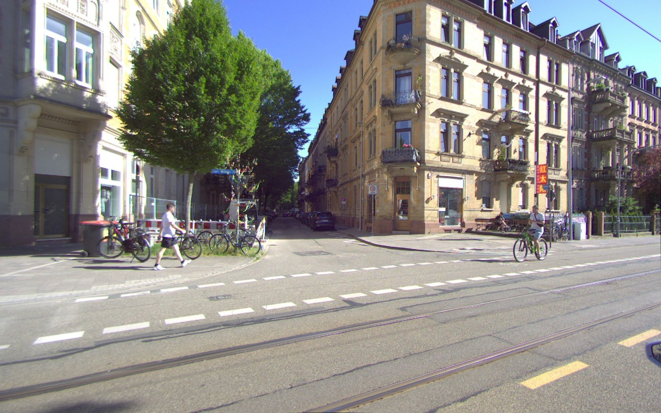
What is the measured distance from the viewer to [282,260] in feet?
31.0

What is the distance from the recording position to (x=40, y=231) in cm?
1317

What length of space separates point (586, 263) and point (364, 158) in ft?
63.3

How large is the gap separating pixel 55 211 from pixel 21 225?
4.67 ft

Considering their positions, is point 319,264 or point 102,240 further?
point 102,240

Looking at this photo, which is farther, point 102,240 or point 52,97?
point 52,97

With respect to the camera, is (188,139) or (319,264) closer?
(319,264)

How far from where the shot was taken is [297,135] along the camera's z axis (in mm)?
38284

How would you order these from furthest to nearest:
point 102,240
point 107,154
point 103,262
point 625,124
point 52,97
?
1. point 625,124
2. point 107,154
3. point 52,97
4. point 102,240
5. point 103,262

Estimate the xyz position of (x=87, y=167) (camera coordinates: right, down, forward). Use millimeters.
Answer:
(-10405, -1674, 14363)

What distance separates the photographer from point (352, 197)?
109ft

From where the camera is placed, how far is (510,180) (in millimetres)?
27216

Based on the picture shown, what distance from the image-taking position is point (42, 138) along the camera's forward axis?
1313 cm

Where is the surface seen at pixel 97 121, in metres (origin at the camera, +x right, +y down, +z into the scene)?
(-9.63, -3.43, 13.84)

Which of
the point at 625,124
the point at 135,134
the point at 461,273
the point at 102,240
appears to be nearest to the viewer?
the point at 461,273

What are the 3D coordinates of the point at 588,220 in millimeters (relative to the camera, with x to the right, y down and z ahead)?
(17097, 725, 22662)

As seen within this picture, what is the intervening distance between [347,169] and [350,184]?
202 cm

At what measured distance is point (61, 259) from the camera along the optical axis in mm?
8724

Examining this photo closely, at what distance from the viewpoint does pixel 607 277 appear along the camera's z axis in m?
7.65

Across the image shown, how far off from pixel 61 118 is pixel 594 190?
42.9m

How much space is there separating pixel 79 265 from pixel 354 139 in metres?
26.5

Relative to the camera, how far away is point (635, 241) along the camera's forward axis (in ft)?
56.0

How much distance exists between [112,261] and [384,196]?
57.1 ft
